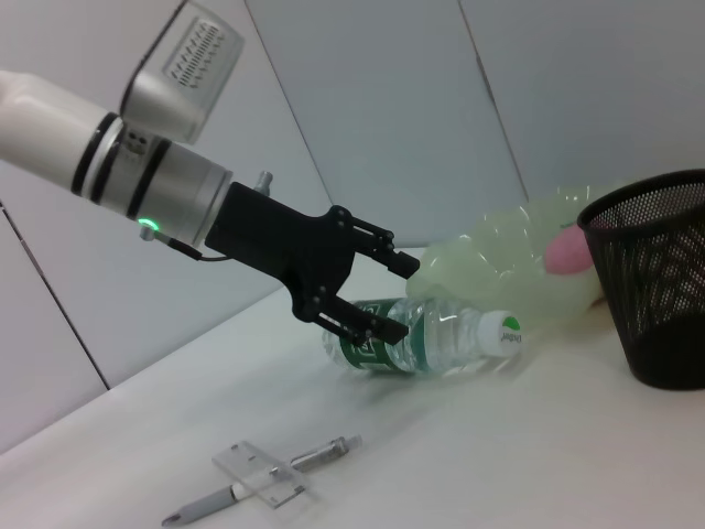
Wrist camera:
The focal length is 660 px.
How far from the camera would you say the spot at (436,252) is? Approximately 64.5 centimetres
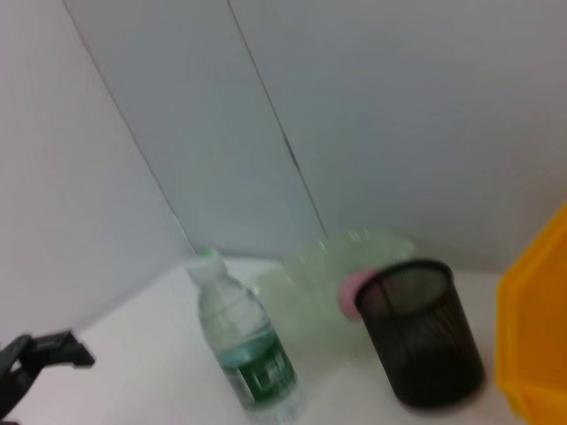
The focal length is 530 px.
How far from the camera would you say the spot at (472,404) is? Approximately 43.4 centimetres
